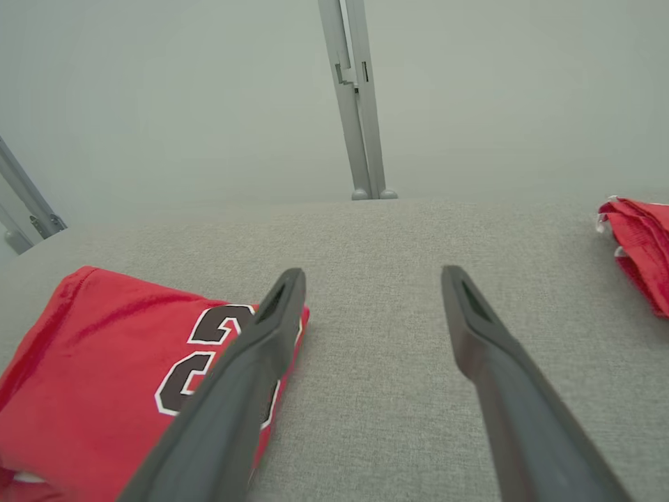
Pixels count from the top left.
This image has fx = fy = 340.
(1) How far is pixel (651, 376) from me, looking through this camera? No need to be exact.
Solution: Roughly 20 centimeters.
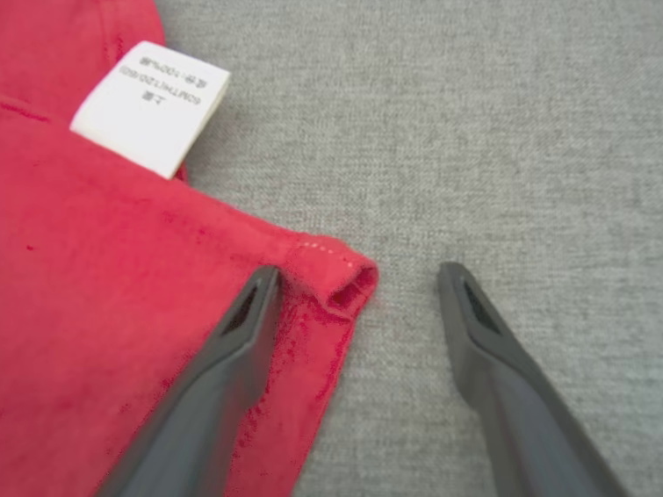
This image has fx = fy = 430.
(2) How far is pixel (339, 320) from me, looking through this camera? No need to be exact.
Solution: Roughly 9 centimeters.
